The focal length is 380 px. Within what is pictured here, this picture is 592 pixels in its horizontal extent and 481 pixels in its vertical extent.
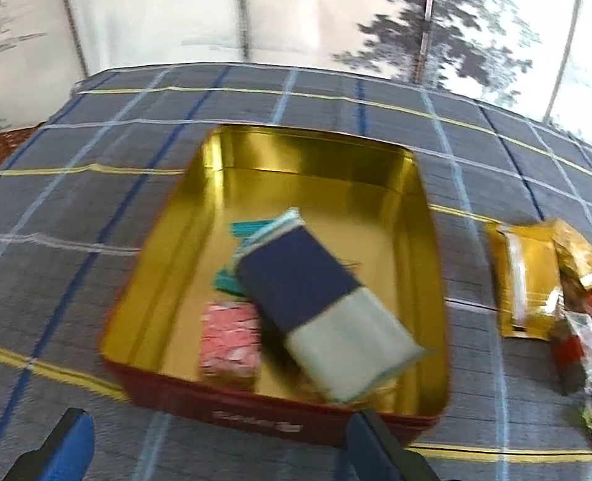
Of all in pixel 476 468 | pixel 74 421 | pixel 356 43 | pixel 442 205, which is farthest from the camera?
pixel 356 43

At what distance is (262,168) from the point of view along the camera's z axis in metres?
0.348

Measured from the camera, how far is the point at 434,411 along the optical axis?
0.165 meters

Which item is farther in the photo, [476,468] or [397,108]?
[397,108]

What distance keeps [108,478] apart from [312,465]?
11.1 centimetres

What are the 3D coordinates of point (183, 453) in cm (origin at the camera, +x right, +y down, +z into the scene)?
(-5.7, 11.2, 17.2)

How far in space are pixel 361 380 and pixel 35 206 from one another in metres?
0.337

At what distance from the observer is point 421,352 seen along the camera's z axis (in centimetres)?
18.2

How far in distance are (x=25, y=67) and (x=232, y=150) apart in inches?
45.31

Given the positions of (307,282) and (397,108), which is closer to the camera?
(307,282)

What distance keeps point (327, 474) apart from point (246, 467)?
4.4 centimetres

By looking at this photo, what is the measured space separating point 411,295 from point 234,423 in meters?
0.152

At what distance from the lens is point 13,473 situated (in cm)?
5.5

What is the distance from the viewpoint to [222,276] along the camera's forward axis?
0.250 metres

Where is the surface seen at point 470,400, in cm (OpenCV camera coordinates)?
(11.5, 9.3, 20.9)

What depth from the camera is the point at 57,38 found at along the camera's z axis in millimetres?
899

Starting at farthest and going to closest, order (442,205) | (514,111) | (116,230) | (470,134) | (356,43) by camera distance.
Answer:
(514,111) > (356,43) > (470,134) > (442,205) > (116,230)

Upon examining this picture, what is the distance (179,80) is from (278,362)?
0.483 m

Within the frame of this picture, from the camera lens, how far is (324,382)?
17.6cm

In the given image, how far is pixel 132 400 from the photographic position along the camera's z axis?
18.5 cm

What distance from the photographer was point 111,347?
0.567 ft

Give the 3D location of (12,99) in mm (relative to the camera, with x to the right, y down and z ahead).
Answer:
(-972, -576, 1044)

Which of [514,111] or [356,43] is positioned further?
[514,111]
